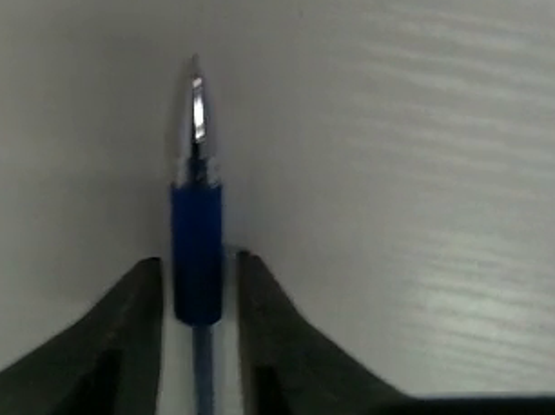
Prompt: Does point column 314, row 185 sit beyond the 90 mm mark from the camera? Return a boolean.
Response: True

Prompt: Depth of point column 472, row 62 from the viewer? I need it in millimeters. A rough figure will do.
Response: 137

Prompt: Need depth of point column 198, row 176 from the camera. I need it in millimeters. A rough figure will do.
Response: 142

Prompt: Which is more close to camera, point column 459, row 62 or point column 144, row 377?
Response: point column 144, row 377

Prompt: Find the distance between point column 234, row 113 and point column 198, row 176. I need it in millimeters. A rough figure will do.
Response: 14

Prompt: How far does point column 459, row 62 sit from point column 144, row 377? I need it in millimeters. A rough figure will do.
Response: 85

